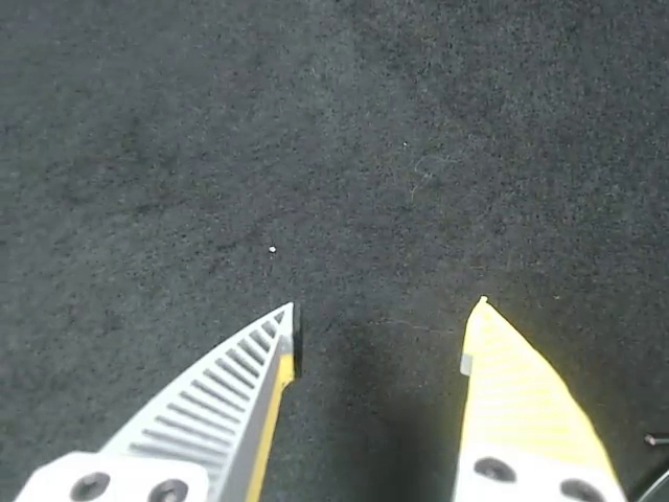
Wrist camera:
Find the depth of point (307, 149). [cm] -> 17.6cm
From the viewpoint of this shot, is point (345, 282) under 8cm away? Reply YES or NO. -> NO
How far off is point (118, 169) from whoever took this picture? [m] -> 0.169m
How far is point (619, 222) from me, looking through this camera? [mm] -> 180mm
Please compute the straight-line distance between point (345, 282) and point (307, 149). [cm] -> 5.1cm
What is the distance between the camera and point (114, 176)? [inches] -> 6.6in
